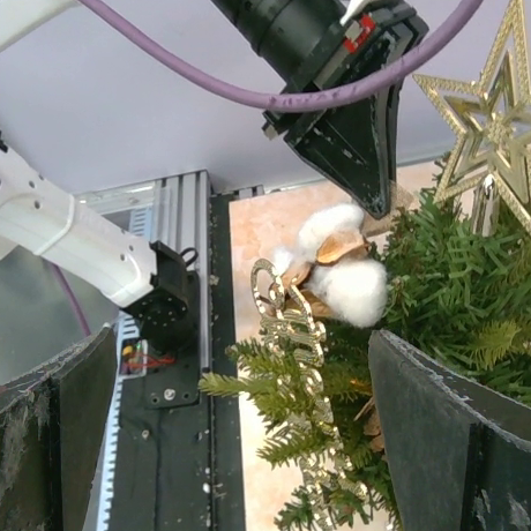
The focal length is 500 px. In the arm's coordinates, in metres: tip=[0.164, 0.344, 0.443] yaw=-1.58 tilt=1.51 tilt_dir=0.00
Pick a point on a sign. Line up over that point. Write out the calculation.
Sign: at (297, 338)
Going straight down, the gripper lands at: (284, 448)
Gap right in the image ≈ 0.011 m
Gap up in the image ≈ 0.045 m
Image right, in the arm's axes = (cos(yaw), sin(yaw)) = (cos(-1.58), sin(-1.58)) = (-0.009, -1.000)
Image up, in the arm's axes = (-sin(yaw), cos(yaw)) = (1.000, -0.009)
Move = gap right * image right + gap up * image up = 0.011 * (-0.009, -1.000) + 0.045 * (1.000, -0.009) = (0.045, -0.011) m
New position = tip + move = (0.164, 0.344) + (0.045, -0.011) = (0.209, 0.333) m
Length of the move = sqrt(0.045^2 + (-0.011)^2) = 0.046 m
Lined up already (within 0.02 m)? 0.046 >= 0.02, so no
